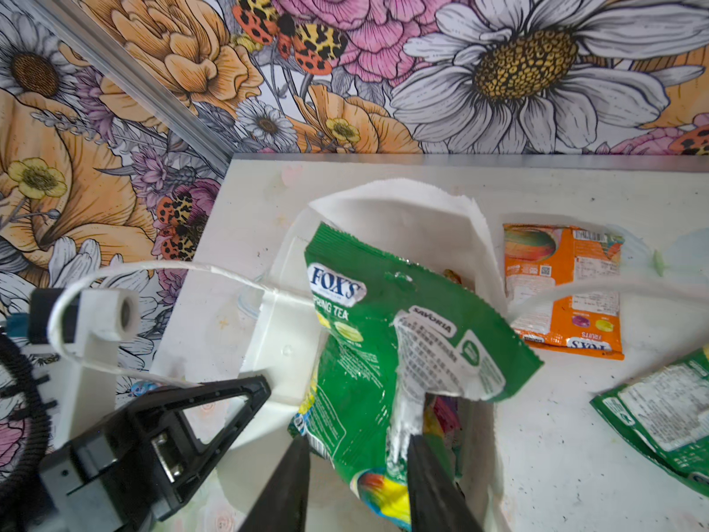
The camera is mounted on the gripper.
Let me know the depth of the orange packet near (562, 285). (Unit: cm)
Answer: 34.2 cm
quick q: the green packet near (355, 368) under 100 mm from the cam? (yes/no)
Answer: no
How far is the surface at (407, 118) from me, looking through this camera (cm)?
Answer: 47.2 cm
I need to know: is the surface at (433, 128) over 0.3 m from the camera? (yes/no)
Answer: yes
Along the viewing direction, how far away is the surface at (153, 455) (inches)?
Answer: 6.7 in
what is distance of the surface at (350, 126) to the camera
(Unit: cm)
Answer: 53.3 cm
